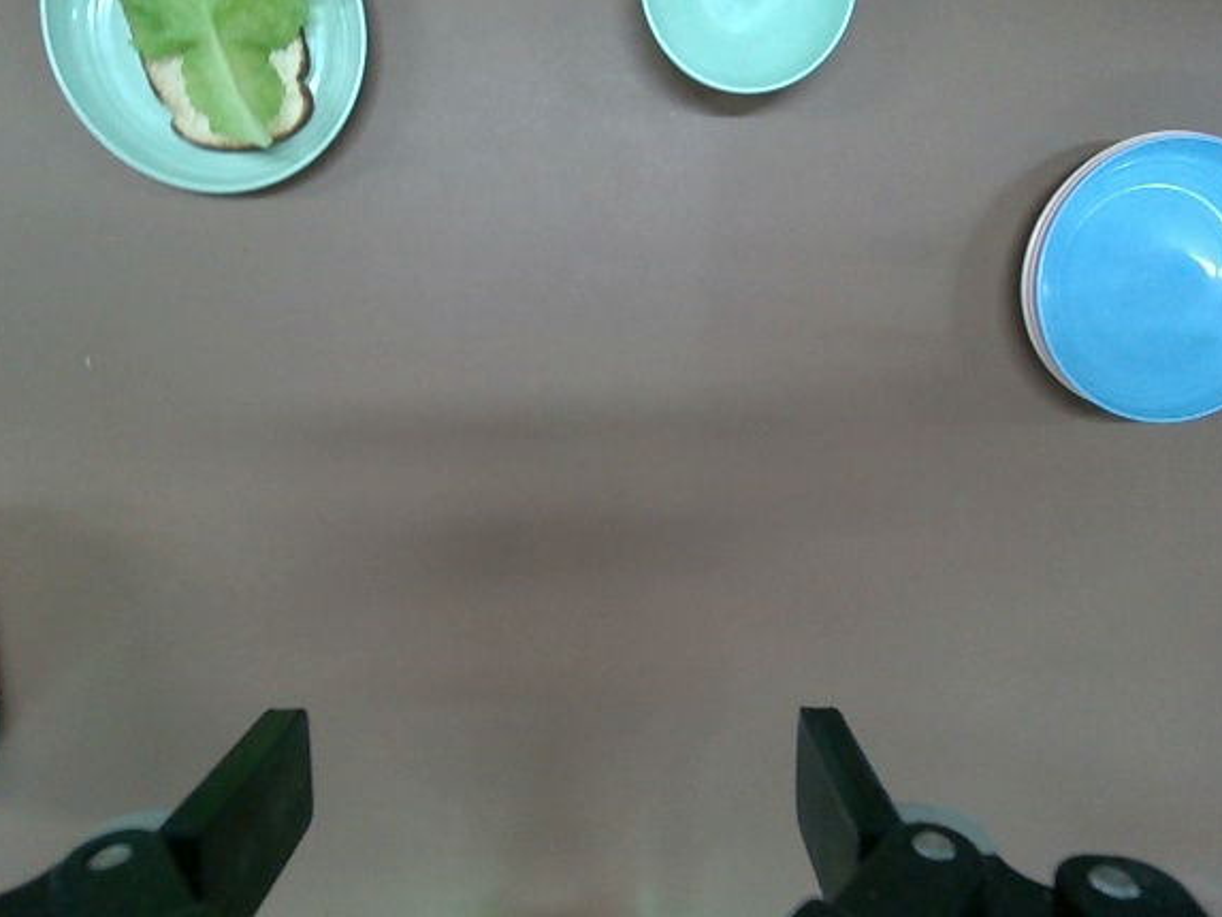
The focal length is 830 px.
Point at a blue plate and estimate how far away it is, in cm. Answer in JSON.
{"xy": [1159, 276], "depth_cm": 59.8}
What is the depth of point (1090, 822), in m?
0.697
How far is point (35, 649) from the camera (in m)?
0.617
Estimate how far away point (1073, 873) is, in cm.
9.8
